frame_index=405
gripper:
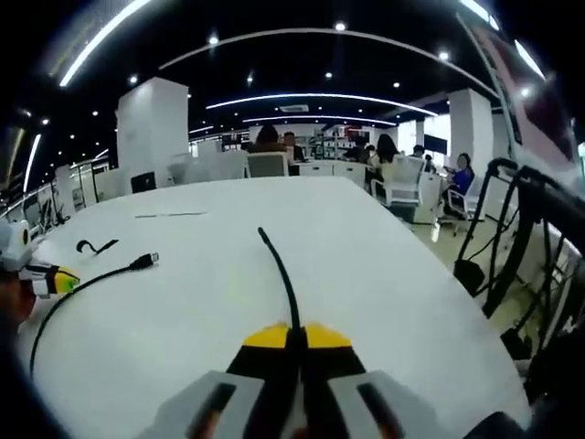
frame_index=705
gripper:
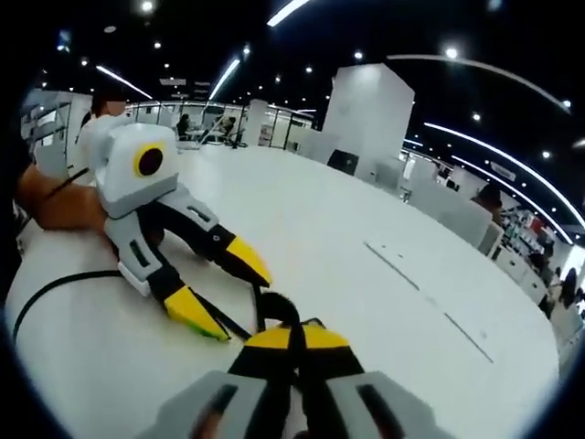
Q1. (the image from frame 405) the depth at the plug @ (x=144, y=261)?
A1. 22 cm

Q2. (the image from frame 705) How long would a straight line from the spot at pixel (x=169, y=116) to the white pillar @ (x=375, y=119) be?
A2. 617 cm

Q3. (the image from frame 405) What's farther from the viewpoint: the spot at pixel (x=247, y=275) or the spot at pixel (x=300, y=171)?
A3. the spot at pixel (x=300, y=171)

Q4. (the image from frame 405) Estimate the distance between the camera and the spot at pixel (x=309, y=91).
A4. 411 cm

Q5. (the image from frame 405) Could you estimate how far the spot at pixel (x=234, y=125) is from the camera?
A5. 529 cm

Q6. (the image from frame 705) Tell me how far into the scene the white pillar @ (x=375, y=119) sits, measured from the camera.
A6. 224 cm

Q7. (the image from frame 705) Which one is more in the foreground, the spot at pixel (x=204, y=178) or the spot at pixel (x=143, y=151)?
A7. the spot at pixel (x=143, y=151)

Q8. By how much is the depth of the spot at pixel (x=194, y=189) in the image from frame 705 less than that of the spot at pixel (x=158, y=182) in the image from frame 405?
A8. 200 cm

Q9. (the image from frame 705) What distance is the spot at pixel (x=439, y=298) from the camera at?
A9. 21 cm

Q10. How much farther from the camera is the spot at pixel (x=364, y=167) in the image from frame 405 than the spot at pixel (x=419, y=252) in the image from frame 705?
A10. 189 cm

